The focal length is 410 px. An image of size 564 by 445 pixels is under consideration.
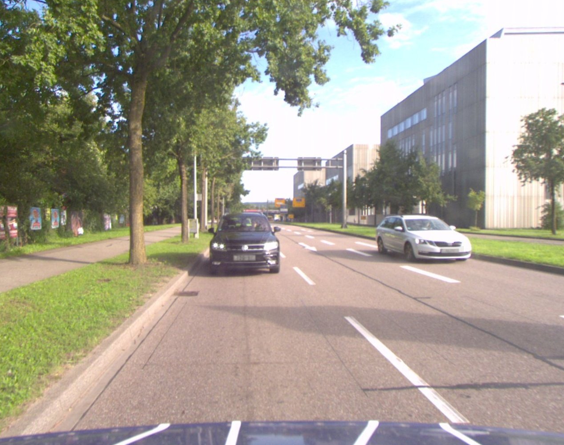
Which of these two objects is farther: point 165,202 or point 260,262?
point 165,202

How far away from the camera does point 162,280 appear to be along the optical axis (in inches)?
365

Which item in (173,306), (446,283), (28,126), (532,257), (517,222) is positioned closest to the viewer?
(173,306)

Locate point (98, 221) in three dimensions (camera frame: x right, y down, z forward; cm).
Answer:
(-1477, -7, 3085)

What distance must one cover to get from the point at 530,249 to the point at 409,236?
16.6 ft

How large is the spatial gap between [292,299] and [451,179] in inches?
2310

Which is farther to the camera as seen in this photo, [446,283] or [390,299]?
[446,283]

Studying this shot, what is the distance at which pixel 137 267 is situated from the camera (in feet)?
35.5

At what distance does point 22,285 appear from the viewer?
8.40 meters

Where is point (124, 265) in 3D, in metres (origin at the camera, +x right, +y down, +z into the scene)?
(-4.91, 1.33, 11.99)

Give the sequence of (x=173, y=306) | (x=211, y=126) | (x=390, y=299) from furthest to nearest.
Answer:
1. (x=211, y=126)
2. (x=390, y=299)
3. (x=173, y=306)

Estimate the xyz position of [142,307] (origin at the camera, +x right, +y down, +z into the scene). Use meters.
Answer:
(-2.41, 1.44, 6.66)

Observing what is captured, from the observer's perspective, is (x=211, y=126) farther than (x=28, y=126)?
Yes

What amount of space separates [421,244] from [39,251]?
1378cm

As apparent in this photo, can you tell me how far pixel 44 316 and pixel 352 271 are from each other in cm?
807

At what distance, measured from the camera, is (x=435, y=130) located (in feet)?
217

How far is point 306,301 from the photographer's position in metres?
7.96

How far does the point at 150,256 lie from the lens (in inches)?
560

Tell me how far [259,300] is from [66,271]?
247 inches

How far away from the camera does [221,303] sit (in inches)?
306

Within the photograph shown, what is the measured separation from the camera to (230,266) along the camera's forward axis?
10080 millimetres

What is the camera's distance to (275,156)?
36.8 metres

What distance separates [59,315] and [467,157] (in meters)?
59.1
